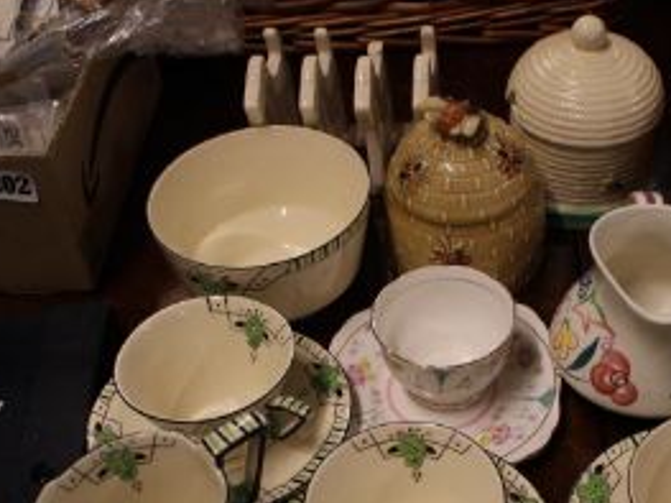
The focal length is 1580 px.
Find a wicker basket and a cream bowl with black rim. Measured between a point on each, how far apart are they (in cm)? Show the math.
Wicker basket: at (414, 11), depth ≈ 101.7 cm
Cream bowl with black rim: at (264, 215), depth ≈ 93.4 cm
Gap across the image ≈ 16.4 cm
Depth gap = 101.7 - 93.4 = 8.3 cm
Total distance = sqrt(gap across the image^2 + depth gap^2) = sqrt(16.4^2 + 8.3^2) = 18.4 cm
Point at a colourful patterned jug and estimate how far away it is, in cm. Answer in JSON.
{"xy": [651, 315], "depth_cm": 78.5}
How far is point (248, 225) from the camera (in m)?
0.929
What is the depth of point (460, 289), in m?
0.863
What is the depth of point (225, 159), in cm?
91.4
